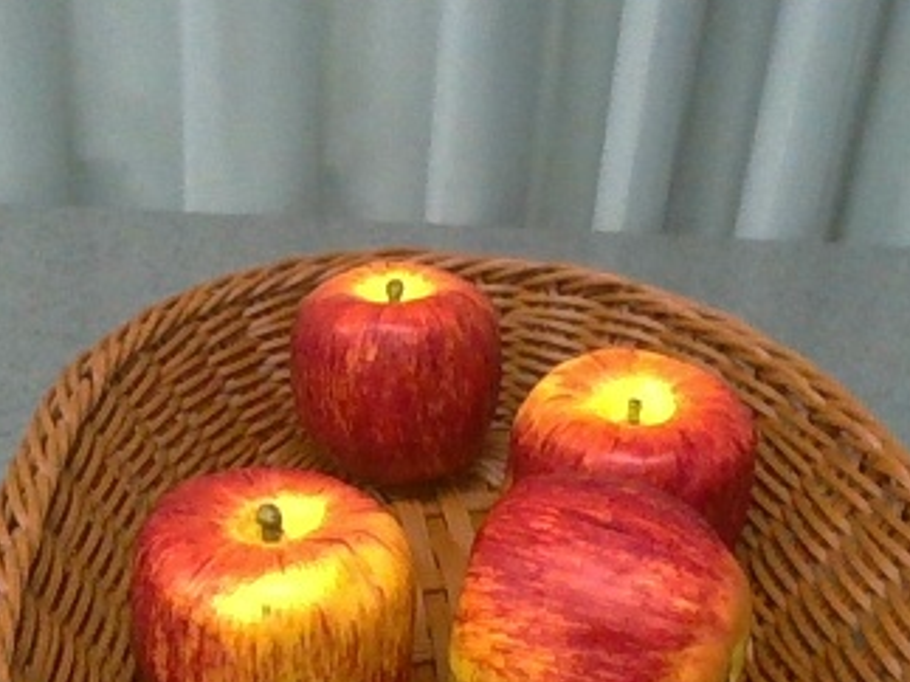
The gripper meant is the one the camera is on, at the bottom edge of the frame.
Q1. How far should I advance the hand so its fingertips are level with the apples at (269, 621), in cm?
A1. 10.6

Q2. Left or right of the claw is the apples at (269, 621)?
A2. left

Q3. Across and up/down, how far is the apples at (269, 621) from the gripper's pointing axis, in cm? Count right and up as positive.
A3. (-2.5, -8.4)

